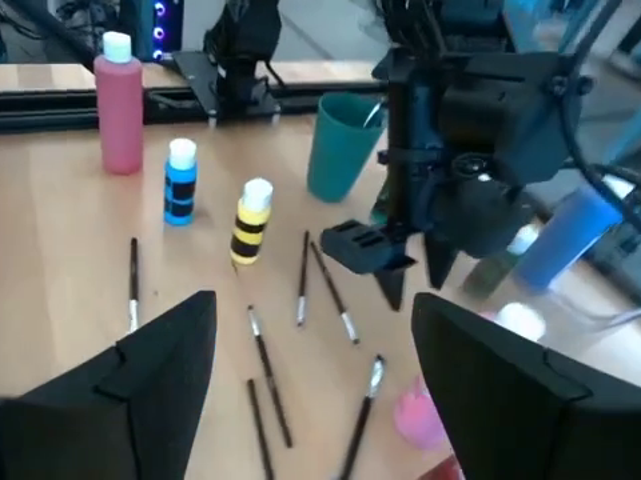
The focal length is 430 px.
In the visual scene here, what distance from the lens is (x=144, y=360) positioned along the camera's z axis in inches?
2.64

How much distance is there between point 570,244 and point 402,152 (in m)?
0.284

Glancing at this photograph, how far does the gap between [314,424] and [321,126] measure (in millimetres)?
328

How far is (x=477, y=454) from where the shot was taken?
3.25 inches

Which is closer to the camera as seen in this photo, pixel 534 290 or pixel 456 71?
pixel 456 71

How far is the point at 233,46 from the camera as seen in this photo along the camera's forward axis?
0.586 meters

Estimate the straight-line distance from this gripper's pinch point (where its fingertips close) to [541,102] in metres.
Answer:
0.224

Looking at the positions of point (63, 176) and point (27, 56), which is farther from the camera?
point (27, 56)

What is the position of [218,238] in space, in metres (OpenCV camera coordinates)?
(-0.118, -0.002, 0.490)

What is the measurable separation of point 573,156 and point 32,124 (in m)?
0.587

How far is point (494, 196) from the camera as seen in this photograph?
32.9cm

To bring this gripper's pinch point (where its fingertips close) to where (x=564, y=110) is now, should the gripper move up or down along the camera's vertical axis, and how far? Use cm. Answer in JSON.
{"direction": "up", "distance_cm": 9.5}

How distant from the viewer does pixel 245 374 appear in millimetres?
386

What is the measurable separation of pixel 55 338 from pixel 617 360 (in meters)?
0.594

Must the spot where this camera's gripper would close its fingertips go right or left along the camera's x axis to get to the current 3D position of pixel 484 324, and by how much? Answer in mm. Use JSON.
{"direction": "right", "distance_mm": 32}

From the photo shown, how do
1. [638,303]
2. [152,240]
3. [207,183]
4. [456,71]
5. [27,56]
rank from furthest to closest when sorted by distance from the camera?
[27,56], [638,303], [207,183], [152,240], [456,71]

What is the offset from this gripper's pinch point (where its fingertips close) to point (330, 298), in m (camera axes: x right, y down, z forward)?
(0.010, 0.045, 0.365)

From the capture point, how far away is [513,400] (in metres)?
0.072

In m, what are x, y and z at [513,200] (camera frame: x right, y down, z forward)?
(0.138, -0.029, 0.328)

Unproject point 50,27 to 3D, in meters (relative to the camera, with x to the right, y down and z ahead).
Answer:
(-0.306, -0.241, 0.458)

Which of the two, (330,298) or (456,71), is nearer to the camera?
(456,71)

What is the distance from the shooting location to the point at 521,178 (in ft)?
0.939

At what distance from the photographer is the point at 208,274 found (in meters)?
0.450

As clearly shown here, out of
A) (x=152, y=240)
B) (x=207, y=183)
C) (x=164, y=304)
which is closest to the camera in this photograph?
(x=164, y=304)

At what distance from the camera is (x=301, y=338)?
16.87 inches

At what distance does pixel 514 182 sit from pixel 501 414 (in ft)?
0.801

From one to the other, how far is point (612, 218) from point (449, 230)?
244mm
